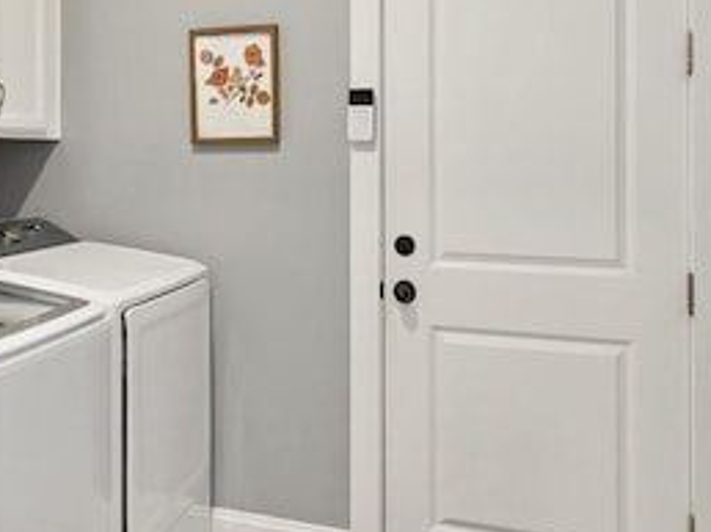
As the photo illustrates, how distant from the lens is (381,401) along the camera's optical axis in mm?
2525

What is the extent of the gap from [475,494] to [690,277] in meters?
0.85

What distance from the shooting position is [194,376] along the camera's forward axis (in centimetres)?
242

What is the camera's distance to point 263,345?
259cm

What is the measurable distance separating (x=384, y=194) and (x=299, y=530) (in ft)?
3.51

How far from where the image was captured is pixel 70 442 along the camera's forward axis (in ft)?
5.51

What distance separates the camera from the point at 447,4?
7.66 feet

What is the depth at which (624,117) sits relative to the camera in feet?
7.54

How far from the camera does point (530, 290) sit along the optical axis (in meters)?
2.41

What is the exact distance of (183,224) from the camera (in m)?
2.59

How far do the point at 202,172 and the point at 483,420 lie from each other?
1115 millimetres

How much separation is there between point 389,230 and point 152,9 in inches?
41.0

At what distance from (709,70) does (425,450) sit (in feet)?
4.24

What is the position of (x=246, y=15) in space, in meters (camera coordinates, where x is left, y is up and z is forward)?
(0.35, 0.79, 2.46)

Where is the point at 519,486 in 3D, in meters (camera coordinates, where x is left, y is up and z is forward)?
(-0.44, -0.60, 2.49)

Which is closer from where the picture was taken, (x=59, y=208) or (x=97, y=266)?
(x=97, y=266)

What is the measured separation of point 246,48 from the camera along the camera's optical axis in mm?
2450

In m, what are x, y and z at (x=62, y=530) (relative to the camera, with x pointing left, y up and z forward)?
(0.61, -0.54, 1.67)

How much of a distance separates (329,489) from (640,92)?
145 centimetres
